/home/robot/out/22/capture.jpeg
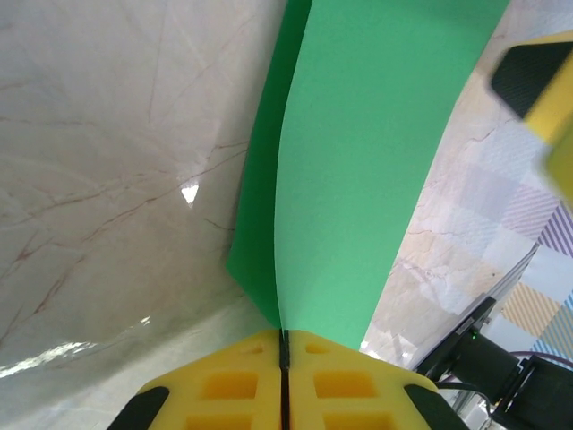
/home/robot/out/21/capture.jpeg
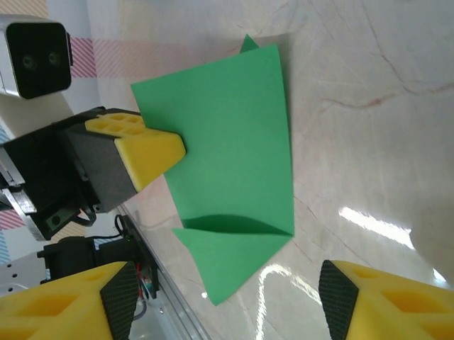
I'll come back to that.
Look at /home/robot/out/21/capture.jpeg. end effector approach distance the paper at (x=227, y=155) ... 0.083 m.
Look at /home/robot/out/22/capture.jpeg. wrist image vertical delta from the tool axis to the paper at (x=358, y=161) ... Up by 0.040 m.
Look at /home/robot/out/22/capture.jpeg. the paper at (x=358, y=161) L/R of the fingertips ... Right.
